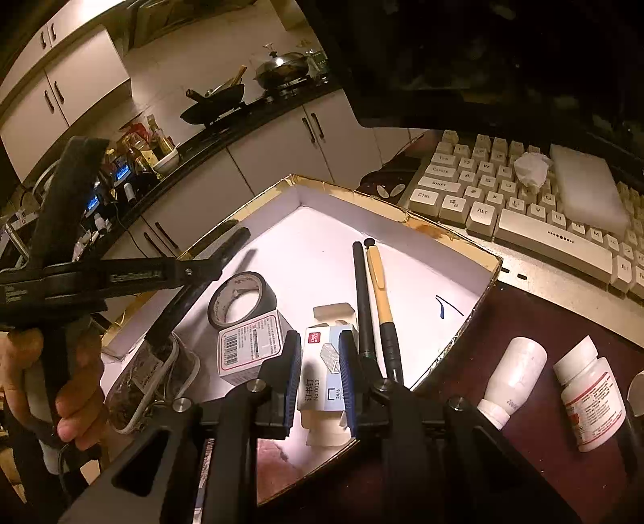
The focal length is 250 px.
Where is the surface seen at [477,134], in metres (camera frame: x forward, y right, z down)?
(0.184, 0.160, -0.140)

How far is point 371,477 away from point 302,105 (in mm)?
1116

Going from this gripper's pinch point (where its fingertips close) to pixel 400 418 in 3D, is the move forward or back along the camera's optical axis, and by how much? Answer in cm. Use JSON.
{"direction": "back", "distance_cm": 6.8}

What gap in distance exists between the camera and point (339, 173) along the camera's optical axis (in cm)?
112.3

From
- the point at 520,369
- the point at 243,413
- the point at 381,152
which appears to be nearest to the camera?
the point at 243,413

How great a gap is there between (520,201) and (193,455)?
232mm

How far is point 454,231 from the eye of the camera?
0.442ft

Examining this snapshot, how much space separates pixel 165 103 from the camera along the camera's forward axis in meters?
0.848

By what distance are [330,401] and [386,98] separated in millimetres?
285

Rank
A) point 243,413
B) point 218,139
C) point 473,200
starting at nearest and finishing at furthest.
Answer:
1. point 243,413
2. point 473,200
3. point 218,139

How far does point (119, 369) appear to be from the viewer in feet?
0.655

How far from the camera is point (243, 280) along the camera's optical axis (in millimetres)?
206

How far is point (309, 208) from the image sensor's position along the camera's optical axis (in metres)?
0.268

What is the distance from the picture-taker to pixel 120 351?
0.207 m

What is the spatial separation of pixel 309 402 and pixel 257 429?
0.173 ft

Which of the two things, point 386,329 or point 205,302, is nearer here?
point 386,329

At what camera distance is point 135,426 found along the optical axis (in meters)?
0.109

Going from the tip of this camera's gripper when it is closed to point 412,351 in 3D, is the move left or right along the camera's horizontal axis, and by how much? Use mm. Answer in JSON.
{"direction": "right", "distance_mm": 55}

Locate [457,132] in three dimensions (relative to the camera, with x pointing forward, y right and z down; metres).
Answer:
(0.205, 0.148, -0.150)

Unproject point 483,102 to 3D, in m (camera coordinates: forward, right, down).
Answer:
(0.149, 0.150, -0.156)

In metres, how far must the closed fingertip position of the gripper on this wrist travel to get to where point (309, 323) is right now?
0.046

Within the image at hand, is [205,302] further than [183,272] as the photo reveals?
Yes

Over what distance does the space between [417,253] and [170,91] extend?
4.539ft

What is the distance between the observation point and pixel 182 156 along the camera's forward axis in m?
0.807

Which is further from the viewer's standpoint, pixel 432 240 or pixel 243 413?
pixel 432 240

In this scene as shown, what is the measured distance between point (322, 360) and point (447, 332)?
78 mm

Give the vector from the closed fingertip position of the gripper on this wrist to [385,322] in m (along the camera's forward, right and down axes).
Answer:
(0.016, 0.039, -0.007)
